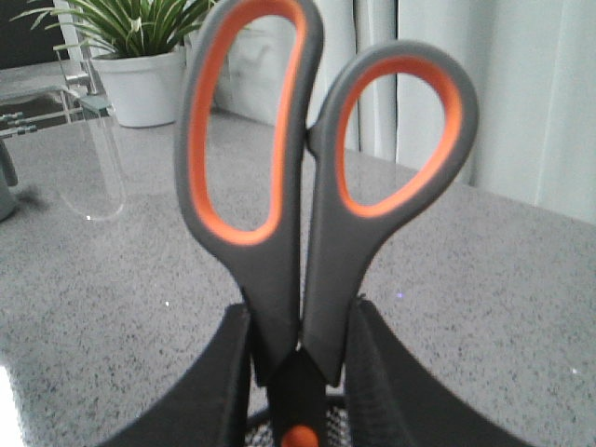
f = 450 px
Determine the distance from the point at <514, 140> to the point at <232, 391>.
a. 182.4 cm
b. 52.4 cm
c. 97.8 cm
b.
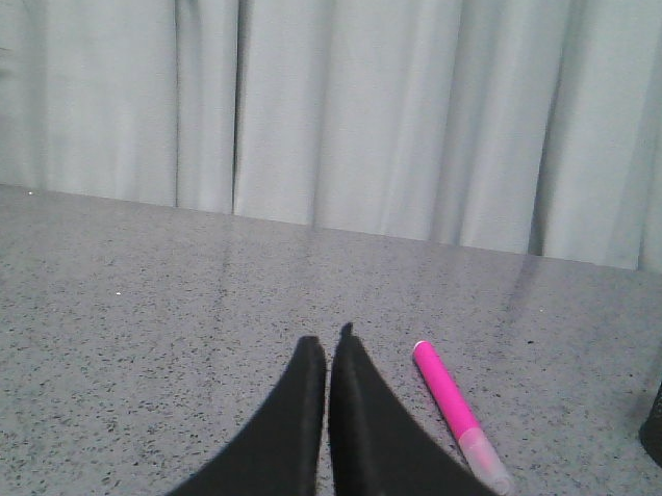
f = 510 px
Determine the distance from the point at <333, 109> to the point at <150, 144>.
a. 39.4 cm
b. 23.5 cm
b.
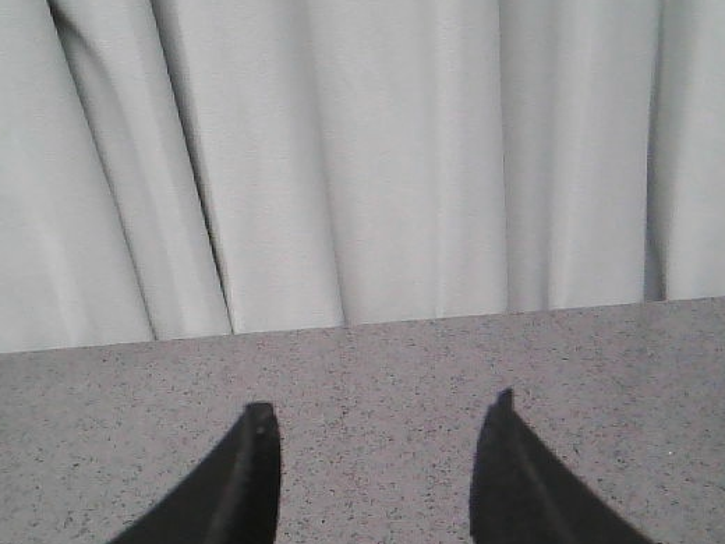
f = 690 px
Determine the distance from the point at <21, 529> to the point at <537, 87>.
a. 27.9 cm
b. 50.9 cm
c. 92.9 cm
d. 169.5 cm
b.
